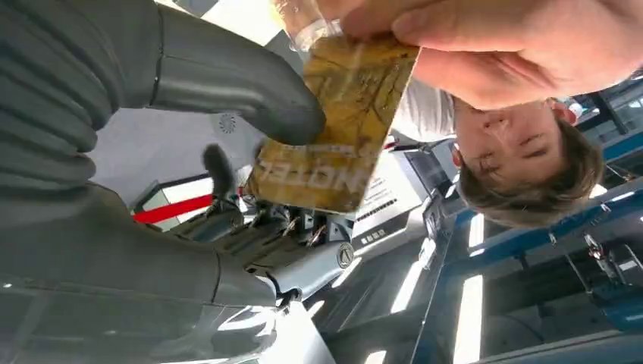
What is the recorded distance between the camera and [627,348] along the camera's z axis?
5.897 ft

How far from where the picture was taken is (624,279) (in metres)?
1.758

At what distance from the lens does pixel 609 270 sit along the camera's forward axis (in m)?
1.835

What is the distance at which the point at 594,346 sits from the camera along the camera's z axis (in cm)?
189.1
